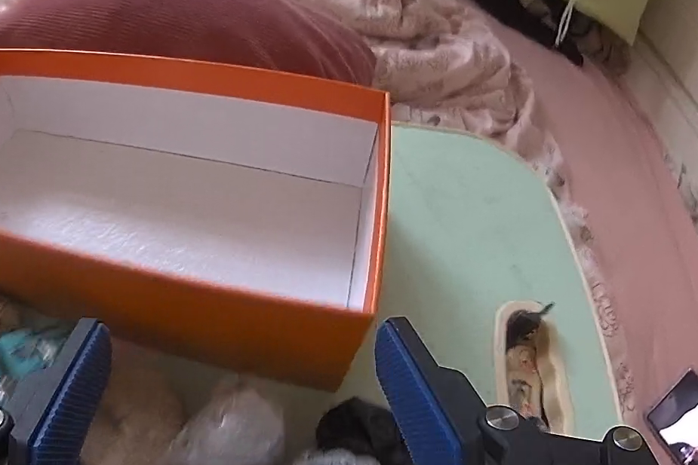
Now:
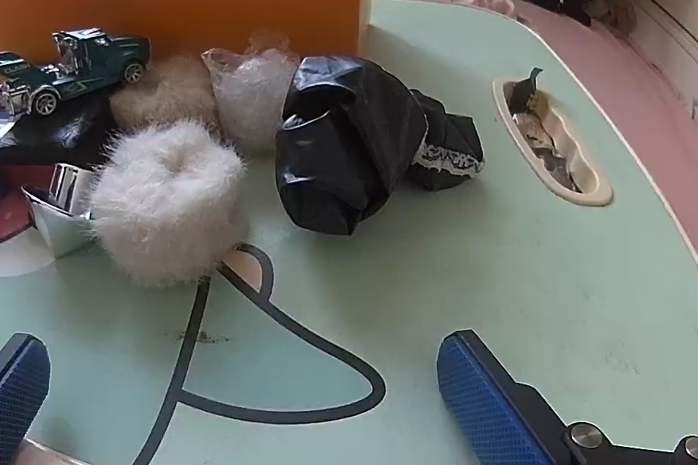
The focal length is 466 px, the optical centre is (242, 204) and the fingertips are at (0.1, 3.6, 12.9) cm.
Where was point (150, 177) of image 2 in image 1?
out of view
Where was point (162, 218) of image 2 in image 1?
out of view
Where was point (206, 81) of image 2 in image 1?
[175, 437]
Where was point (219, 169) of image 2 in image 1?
out of view
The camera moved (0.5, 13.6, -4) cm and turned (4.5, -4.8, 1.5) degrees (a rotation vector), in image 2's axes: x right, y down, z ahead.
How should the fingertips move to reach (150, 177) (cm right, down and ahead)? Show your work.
Match in image 1: out of view, so can't triangulate
Estimated depth ≈ 13.6 cm
Right of the camera = (x - centre x) · depth / focal length = (150 - 242) · 13.6 / 466 = -2.7 cm
Down from the camera = (y - centre y) · depth / focal length = (177 - 204) · 13.6 / 466 = -0.8 cm
From the fingertips = (right, down, depth) - fingertips = (-2.7, -0.8, 13.6) - (0.1, 3.6, 12.9) = (-2.8, -4.4, 0.7) cm
Between the fingers? no
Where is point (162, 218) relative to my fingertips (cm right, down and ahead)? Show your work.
Match in image 1: out of view, so can't triangulate
Estimated depth ≈ 12.6 cm
Right of the camera = (x - centre x) · depth / focal length = (162 - 242) · 12.6 / 466 = -2.2 cm
Down from the camera = (y - centre y) · depth / focal length = (218 - 204) · 12.6 / 466 = 0.4 cm
From the fingertips = (right, down, depth) - fingertips = (-2.2, 0.4, 12.6) - (0.1, 3.6, 12.9) = (-2.3, -3.2, -0.3) cm
Between the fingers? no
